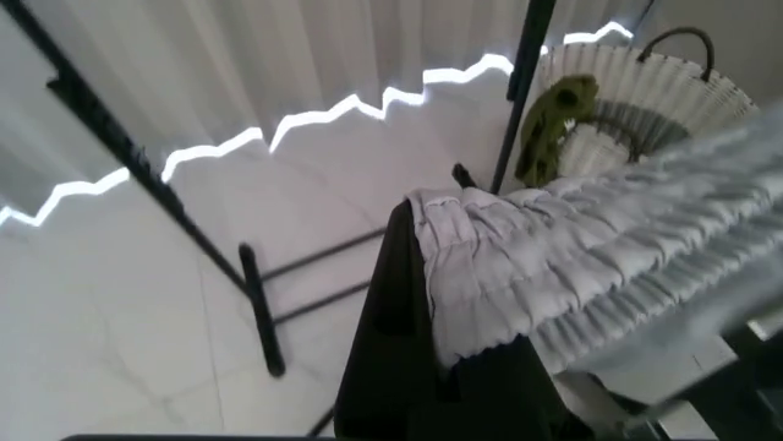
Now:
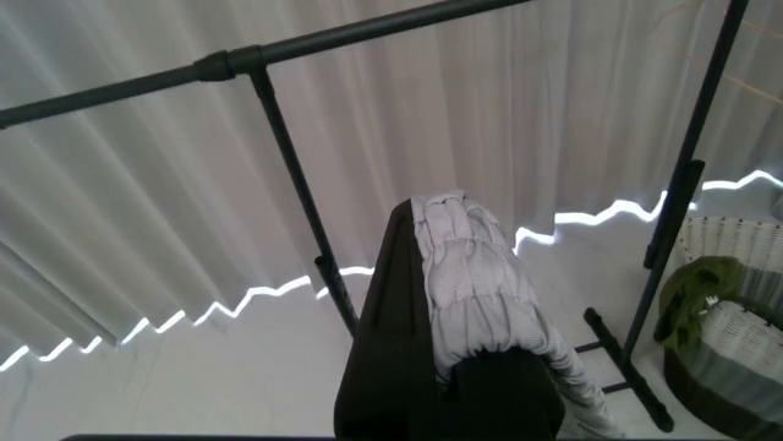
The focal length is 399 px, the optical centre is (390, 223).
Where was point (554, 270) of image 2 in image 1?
[423, 131]
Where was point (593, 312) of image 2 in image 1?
[461, 168]
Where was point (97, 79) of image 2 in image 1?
out of view
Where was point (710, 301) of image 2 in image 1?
[567, 126]
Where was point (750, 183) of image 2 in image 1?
[605, 35]
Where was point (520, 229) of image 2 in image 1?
[387, 90]
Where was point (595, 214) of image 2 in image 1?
[463, 70]
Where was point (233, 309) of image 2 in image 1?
[33, 215]
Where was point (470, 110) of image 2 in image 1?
out of view
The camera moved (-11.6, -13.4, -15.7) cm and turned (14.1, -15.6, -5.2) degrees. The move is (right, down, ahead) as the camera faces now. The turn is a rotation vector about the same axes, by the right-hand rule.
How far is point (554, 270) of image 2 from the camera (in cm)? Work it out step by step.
Match in image 1: (423, 131)
Lens distortion: small
Without the rotation = (423, 131) rotated by (-14.1, 15.6, 5.2) degrees = (540, 237)
Disparity in y = 237 - 270 = -33 px
Pixels from centre = 237 - 223 = 14 px
Depth = (focal length * move down - pixels from centre * move ahead) / disparity = (399 * (-13.4) - 14 * (-15.7)) / (-33) = (-5346.6 - (-219.8)) / (-33) = -5126.8 / (-33) = 155.4 cm
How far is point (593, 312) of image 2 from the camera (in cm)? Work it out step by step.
Match in image 1: (461, 168)
Lens distortion: small
Without the rotation = (461, 168) rotated by (-14.1, 15.6, 5.2) degrees = (583, 279)
Disparity in y = 279 - 312 = -33 px
Pixels from centre = 279 - 223 = 56 px
Depth = (focal length * move down - pixels from centre * move ahead) / disparity = (399 * (-13.4) - 56 * (-15.7)) / (-33) = (-5346.6 - (-879.2)) / (-33) = -4467.4 / (-33) = 135.4 cm
